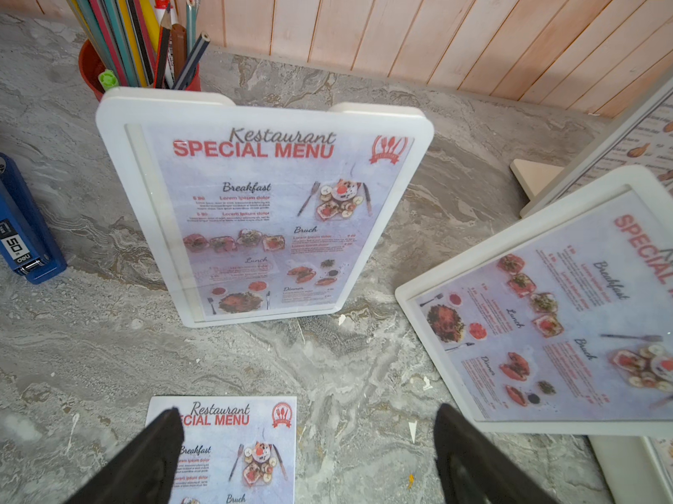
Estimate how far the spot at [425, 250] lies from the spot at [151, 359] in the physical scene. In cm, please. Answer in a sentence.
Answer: The Euclidean distance from the spot at [151, 359] to the spot at [425, 250] measures 34.0 centimetres.
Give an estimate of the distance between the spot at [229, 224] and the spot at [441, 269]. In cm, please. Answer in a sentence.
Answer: The spot at [229, 224] and the spot at [441, 269] are 22.2 centimetres apart.
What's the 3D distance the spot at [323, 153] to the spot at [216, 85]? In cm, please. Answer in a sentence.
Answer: The spot at [323, 153] and the spot at [216, 85] sit about 32.4 centimetres from each other.
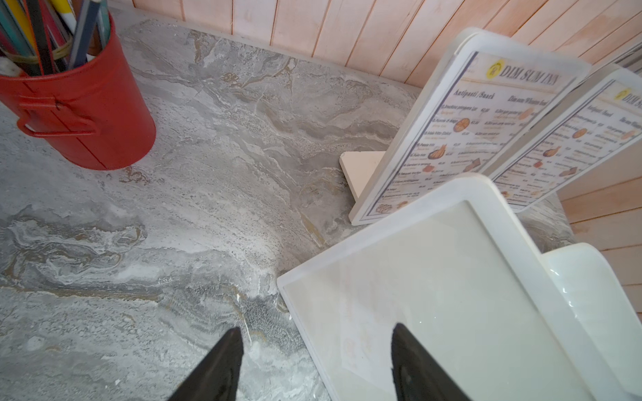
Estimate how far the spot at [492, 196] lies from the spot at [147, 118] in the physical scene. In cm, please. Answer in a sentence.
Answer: The Euclidean distance from the spot at [147, 118] to the spot at [492, 196] measures 31.0 centimetres.
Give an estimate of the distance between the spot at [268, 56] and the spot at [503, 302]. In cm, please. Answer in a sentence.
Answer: The spot at [268, 56] and the spot at [503, 302] are 40.1 centimetres apart.
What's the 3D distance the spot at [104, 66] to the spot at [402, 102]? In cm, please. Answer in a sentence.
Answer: The spot at [104, 66] and the spot at [402, 102] sit about 42.5 centimetres from each other.
